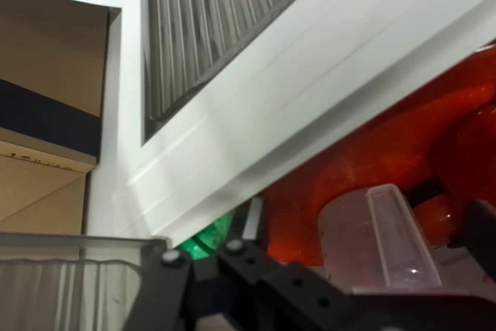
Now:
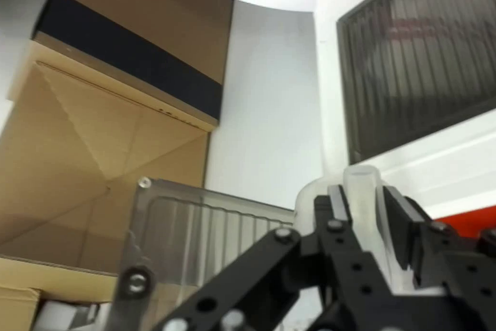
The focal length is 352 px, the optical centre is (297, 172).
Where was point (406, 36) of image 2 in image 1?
out of view
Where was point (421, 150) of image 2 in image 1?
[225, 84]
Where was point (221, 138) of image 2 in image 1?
[101, 178]
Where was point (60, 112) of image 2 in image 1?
out of view
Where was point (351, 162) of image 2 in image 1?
[143, 139]
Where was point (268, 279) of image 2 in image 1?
on the gripper
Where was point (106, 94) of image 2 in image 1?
out of view
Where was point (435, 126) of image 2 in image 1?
[244, 41]
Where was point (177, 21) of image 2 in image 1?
[31, 49]
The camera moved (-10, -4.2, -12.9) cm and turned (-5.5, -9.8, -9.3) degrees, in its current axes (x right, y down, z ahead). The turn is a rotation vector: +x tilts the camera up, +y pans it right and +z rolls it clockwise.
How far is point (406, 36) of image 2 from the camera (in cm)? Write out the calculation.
In image 1: out of view, so can't triangulate
Depth by eye: about 35.5 cm
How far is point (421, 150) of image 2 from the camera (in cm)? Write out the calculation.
In image 1: (225, 84)
Lens distortion: small
Corrected for the turn = (225, 84) rotated by (5.5, 9.8, 9.3) degrees = (303, 43)
Shift in x = 303 - 421 = -118 px
Pixels from centre = 303 - 297 = 6 px
Depth = (focal length * move right - pixels from centre * move ahead) / shift = (352 * (-10) - 6 * (-12.9)) / (-118) = (-3520 - (-77.4)) / (-118) = -3442.6 / (-118) = 29.2 cm
